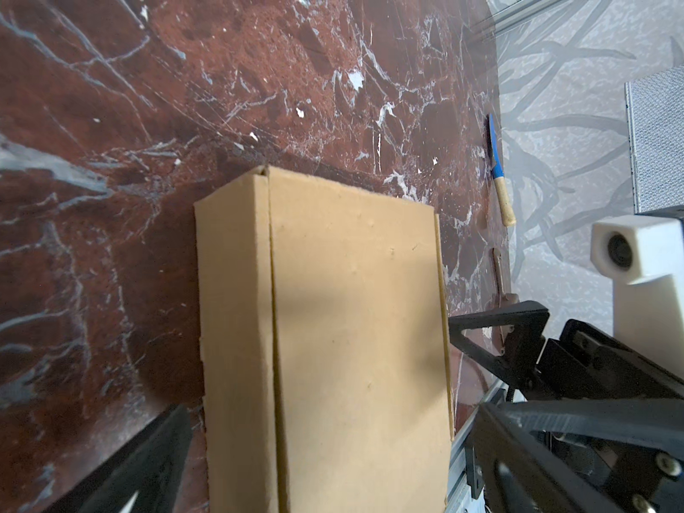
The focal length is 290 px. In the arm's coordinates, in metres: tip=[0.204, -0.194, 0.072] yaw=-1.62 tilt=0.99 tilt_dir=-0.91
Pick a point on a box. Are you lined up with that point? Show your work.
Box: at (323, 319)
Where the gripper would land if lowered vertically: (306, 413)
Error right in the image ≈ 0.009 m
Error up in the image ≈ 0.029 m
Image right, in the arm's axes = (cos(yaw), sin(yaw)) = (cos(-1.62), sin(-1.62)) = (-0.049, -0.999)
Image up, in the arm's axes = (-sin(yaw), cos(yaw)) = (0.999, -0.049)
Move = error right · image right + error up · image up = 0.009 · (-0.049, -0.999) + 0.029 · (0.999, -0.049) = (0.029, -0.010) m
Target = tip + move = (0.204, -0.194) + (0.029, -0.010) = (0.233, -0.204) m
Length of the move = √(0.029² + (-0.010)²) = 0.031 m
Lined up (within 0.02 m)? 0.031 ≥ 0.02, so no
